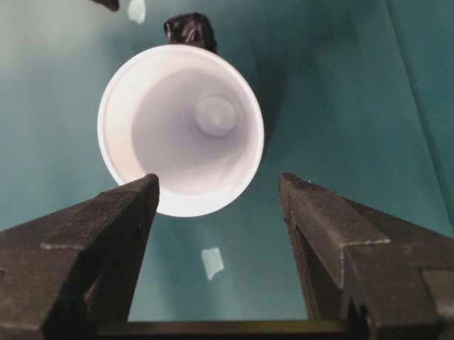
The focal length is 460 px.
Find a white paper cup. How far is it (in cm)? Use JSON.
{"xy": [180, 120], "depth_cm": 28.1}
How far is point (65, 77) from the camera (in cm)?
31.7
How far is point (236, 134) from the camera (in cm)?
28.1
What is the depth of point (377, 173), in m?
0.29
